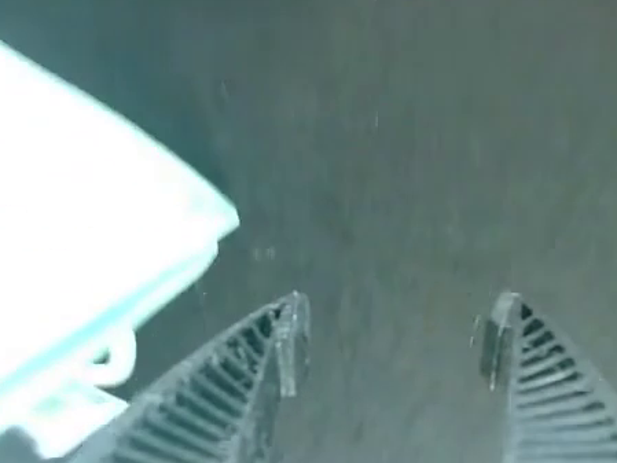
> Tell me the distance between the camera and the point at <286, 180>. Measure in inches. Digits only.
10.1
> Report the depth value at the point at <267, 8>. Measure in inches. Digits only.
10.1
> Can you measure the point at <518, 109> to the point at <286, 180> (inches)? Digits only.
4.1
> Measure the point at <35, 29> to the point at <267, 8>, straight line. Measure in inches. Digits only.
3.6
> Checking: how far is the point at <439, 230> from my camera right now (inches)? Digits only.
10.2
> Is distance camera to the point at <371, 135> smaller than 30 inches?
Yep.
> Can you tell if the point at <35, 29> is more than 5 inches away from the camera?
Yep.
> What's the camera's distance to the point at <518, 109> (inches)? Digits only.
10.3
